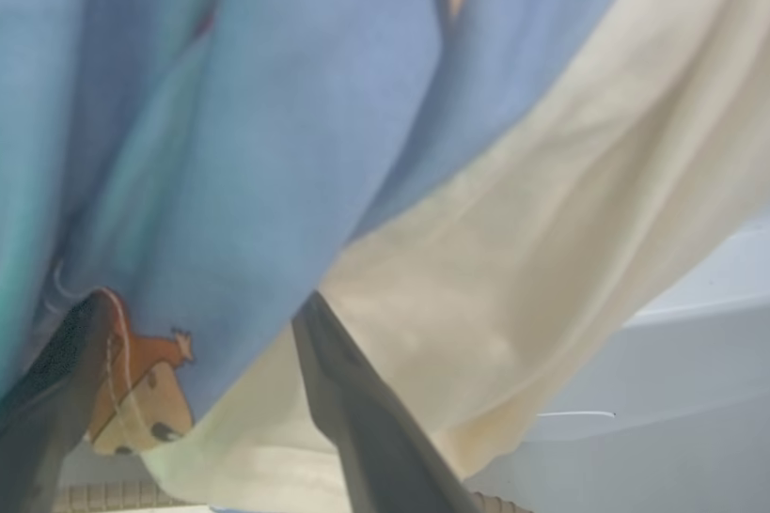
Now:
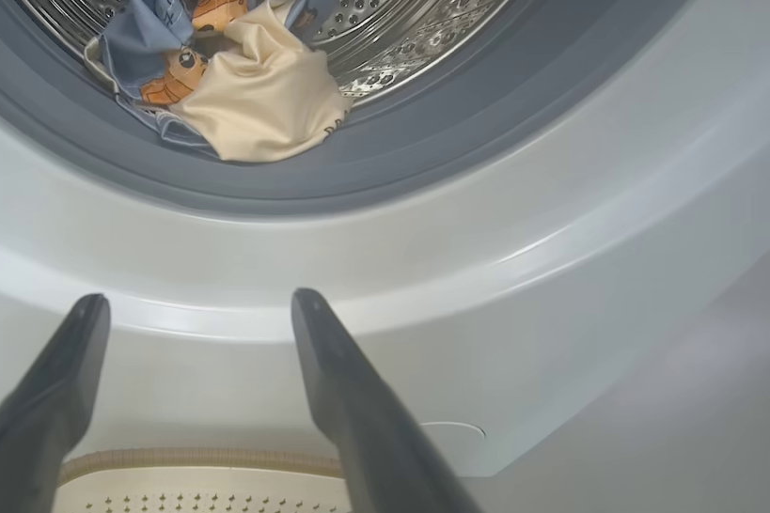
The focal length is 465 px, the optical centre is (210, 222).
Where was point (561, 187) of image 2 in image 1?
out of view
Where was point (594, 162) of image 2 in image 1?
out of view
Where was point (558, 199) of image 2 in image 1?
out of view
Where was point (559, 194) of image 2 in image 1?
out of view
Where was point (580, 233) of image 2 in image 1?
out of view
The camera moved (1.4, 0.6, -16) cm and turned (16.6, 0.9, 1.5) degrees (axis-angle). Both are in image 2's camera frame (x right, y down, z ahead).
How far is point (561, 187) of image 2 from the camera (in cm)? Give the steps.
Match in image 1: out of view, so can't triangulate
Depth ≈ 22.5 cm
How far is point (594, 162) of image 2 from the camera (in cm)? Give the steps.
Match in image 1: out of view, so can't triangulate
Depth ≈ 21.6 cm
